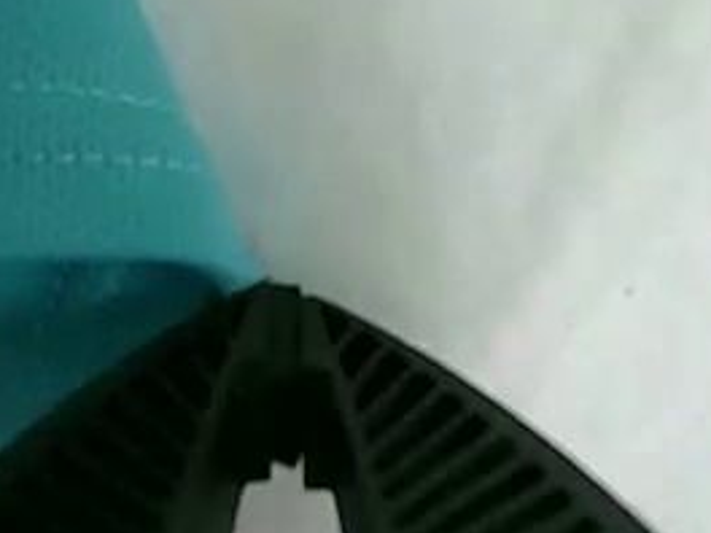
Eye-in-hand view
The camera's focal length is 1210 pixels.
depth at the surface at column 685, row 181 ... 0.118 m.
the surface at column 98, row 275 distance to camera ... 0.120 m.
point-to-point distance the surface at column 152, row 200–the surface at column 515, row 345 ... 0.039 m.
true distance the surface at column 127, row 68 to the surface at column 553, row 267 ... 0.046 m.
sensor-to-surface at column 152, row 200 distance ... 0.116 m.
